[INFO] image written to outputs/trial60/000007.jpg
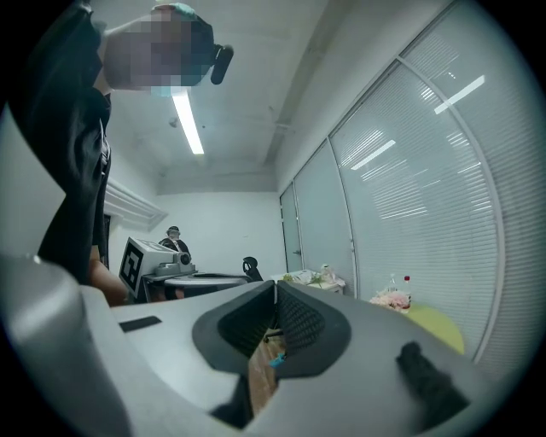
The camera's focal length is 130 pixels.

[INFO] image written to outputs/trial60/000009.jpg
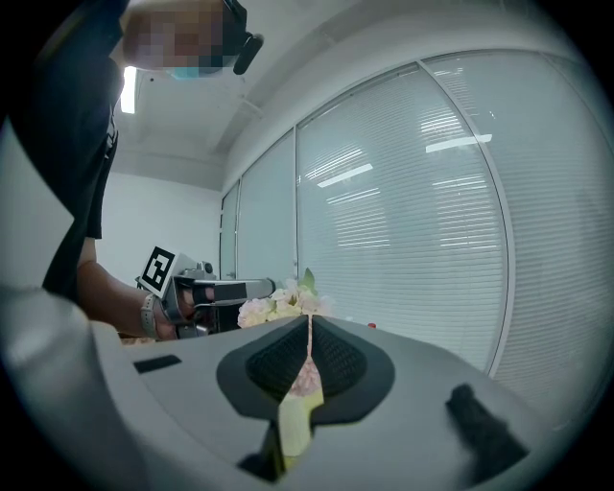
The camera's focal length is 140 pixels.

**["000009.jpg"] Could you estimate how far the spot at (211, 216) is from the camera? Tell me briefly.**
Maybe 2.35 m.

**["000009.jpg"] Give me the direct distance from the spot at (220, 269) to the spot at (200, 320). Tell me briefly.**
That's roughly 2.63 m.

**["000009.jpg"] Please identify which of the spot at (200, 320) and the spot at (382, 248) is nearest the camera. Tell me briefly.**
the spot at (200, 320)

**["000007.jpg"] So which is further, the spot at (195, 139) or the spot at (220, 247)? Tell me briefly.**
It's the spot at (220, 247).

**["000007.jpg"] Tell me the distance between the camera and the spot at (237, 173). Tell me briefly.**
About 3.21 m.

